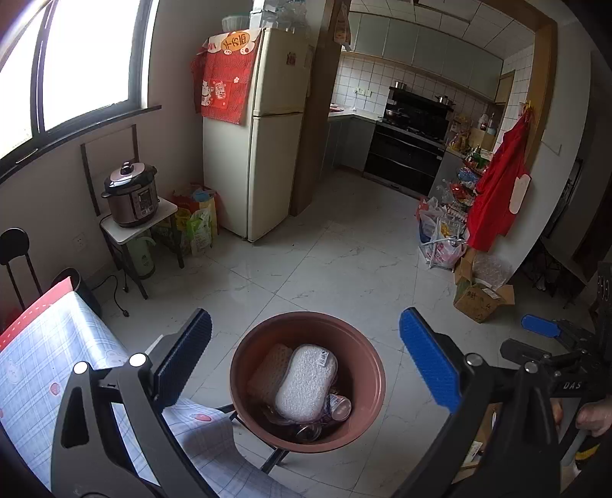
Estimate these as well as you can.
Input: between the fridge near (264, 134) and the brown round bin near (367, 363) which is further from camera
Answer in JSON.
Output: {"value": "fridge"}
Input: Determine whether the white bubble-wrap pouch near (306, 383) or the small stand near (162, 211) is closer to the camera. Answer in JSON.
Output: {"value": "white bubble-wrap pouch"}
Input: Assess if the point at (392, 77) is at a larger distance from the camera than the point at (228, 312). Answer in JSON.
Output: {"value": true}
Input: Let me know the depth of the point at (474, 243). (Unit: centimetres) Answer in JSON.
Output: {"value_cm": 132}
Input: dist the fridge near (264, 134) to the small stand near (162, 211)? (Unit: centimetres) Answer in JSON.
Output: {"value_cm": 69}
